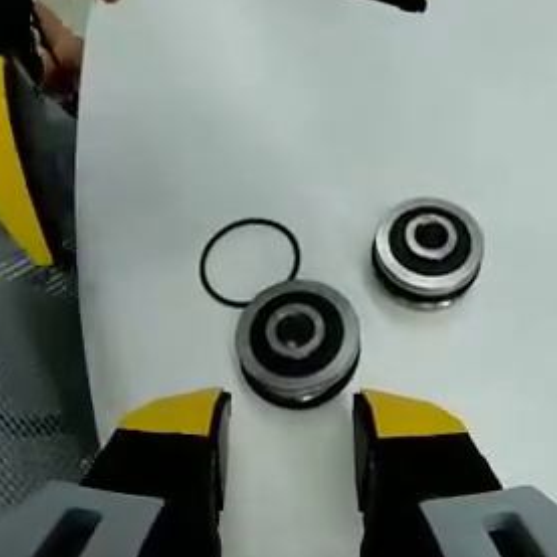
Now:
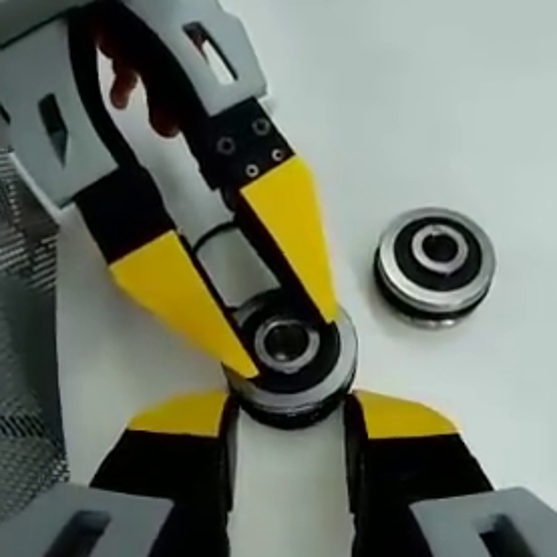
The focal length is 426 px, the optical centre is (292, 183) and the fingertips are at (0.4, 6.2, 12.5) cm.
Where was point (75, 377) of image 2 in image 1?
[101, 370]
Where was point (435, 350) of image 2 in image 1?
[431, 333]
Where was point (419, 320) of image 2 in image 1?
[415, 303]
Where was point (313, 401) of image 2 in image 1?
[319, 383]
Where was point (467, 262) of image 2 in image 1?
[457, 248]
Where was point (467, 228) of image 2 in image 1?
[457, 216]
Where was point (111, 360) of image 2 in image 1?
[134, 354]
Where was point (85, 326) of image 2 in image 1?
[107, 323]
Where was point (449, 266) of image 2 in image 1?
[440, 252]
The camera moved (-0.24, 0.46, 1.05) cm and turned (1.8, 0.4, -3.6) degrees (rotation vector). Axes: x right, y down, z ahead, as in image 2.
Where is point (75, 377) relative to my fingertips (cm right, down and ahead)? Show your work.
In image 1: (101, 370)
Lens distortion: too large to triangulate
Estimated depth ≈ 13.2 cm
Right of the camera ≈ -8.1 cm
Down from the camera ≈ 7.2 cm
Offset = (right, down, depth) - fingertips = (-8.1, 7.2, 13.2) - (0.4, 6.2, 12.5) = (-8.5, 1.0, 0.7) cm
Between the fingers? no
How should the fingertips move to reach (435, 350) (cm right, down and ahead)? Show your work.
In image 1: (431, 333)
Lens distortion: too large to triangulate
Estimated depth ≈ 13.2 cm
Right of the camera ≈ 4.9 cm
Down from the camera ≈ 5.7 cm
Offset = (right, down, depth) - fingertips = (4.9, 5.7, 13.2) - (0.4, 6.2, 12.5) = (4.5, -0.5, 0.7) cm
Between the fingers? maybe
